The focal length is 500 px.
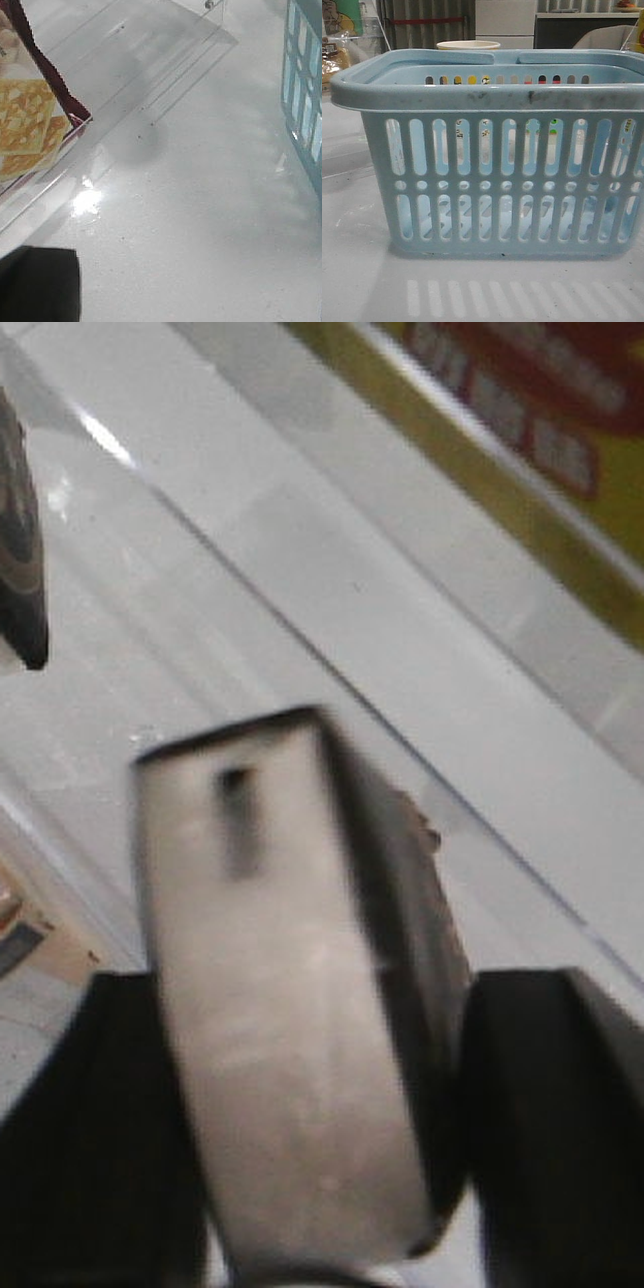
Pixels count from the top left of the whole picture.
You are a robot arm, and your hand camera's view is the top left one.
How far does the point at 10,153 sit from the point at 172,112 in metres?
0.139

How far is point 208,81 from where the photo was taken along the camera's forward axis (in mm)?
452

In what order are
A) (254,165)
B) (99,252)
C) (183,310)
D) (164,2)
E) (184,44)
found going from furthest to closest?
(164,2) > (184,44) > (254,165) > (99,252) > (183,310)

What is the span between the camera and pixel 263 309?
0.337 meters

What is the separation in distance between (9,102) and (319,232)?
0.236 metres

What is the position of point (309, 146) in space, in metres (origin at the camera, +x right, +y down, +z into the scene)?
(0.110, -0.011, 0.367)

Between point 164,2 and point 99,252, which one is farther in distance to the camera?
point 164,2

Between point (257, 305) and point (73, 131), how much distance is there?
19.2cm

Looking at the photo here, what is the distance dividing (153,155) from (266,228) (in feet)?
0.361

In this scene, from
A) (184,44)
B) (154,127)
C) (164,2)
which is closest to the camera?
(154,127)

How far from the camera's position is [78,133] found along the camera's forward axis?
16.16 inches

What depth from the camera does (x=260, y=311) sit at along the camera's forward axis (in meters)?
0.337

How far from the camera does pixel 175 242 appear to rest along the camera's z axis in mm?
369

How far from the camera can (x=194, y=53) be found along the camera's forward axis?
0.472 metres

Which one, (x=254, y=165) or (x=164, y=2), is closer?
(x=254, y=165)

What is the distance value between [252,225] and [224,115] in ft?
0.348

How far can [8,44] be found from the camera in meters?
0.340

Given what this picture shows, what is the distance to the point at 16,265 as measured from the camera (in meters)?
0.103

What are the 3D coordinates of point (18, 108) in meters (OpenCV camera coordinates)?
(-0.097, -0.035, 0.359)

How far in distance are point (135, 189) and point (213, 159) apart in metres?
0.067

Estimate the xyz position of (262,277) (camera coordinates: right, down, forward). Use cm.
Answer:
(7.1, 8.2, 35.0)

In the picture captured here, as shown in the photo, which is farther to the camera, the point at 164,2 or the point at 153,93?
the point at 164,2

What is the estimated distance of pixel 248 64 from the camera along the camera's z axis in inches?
18.12
